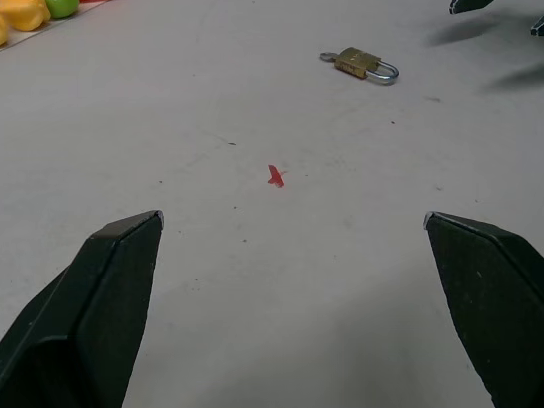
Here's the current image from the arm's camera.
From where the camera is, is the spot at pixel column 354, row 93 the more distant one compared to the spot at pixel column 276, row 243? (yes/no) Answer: Yes
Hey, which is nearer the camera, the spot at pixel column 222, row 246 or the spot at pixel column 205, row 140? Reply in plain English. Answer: The spot at pixel column 222, row 246.
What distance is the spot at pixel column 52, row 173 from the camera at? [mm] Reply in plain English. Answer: About 182 mm from the camera.
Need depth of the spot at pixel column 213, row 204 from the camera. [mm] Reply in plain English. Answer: It's about 179 mm away.
